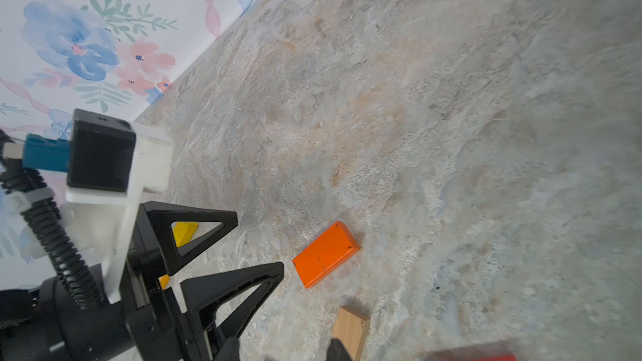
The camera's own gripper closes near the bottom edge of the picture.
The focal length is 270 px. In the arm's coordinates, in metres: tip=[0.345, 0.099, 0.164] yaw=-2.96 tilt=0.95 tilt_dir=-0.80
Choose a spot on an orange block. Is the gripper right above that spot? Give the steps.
Orange block: at (335, 245)
Where the gripper would land: (403, 315)
Gap right in the picture ~ -0.049 m
Gap up in the picture ~ 0.054 m
Picture right, in the arm's axes = (cos(yaw), sin(yaw)) = (cos(-2.96), sin(-2.96)) = (-0.984, -0.181)
Picture up, in the arm's axes = (-sin(yaw), cos(yaw)) = (0.181, -0.984)
Move = gap right * picture right + gap up * picture up = -0.049 * (-0.984, -0.181) + 0.054 * (0.181, -0.984) = (0.058, -0.044) m
Goal = tip + move = (0.345, 0.099) + (0.058, -0.044) = (0.403, 0.055) m
Distance to move = sqrt(0.058**2 + (-0.044)**2) = 0.073 m
Lined up (within 0.02 m)? 0.073 >= 0.02, so no
